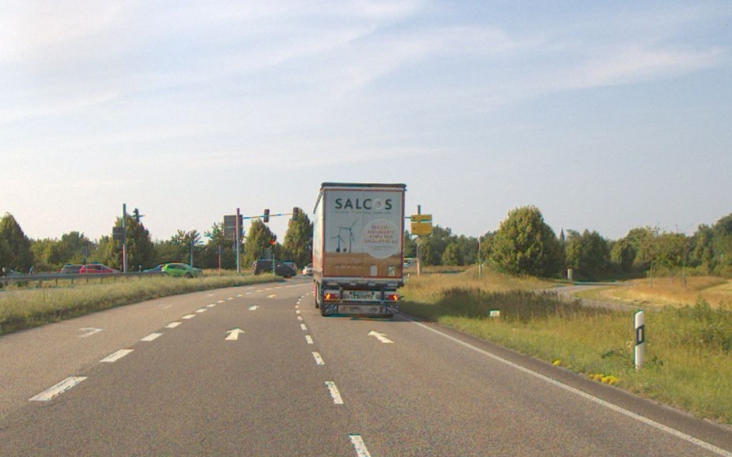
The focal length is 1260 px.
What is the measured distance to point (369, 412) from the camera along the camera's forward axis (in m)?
13.4

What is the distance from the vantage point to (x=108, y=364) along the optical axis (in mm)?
19228

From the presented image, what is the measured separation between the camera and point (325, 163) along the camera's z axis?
38.6 m

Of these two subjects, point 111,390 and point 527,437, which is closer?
point 527,437

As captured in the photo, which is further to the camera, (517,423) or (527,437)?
(517,423)

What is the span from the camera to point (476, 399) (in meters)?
15.0

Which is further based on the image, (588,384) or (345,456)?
(588,384)

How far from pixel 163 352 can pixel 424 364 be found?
471 centimetres

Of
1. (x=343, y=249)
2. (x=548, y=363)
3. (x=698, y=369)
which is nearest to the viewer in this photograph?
(x=698, y=369)

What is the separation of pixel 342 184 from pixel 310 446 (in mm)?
27982

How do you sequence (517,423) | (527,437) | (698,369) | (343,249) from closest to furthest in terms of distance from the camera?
1. (527,437)
2. (517,423)
3. (698,369)
4. (343,249)

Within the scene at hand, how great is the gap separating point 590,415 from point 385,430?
2780mm

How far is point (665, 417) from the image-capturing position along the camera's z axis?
530 inches

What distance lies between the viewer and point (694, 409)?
47.8ft

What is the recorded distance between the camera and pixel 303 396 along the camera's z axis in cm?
1495

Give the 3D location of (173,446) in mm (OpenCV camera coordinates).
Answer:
(-1637, 1771, 10608)

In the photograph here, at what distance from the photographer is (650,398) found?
15718 mm

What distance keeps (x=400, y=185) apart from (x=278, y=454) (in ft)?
94.0

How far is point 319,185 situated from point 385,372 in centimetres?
2036

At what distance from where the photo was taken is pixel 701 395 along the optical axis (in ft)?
48.7

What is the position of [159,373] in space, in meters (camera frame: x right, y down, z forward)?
(-2.92, 1.96, 17.68)

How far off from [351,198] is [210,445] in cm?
2797

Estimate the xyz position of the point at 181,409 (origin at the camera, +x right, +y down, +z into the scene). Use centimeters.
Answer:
(-199, 186, 1348)
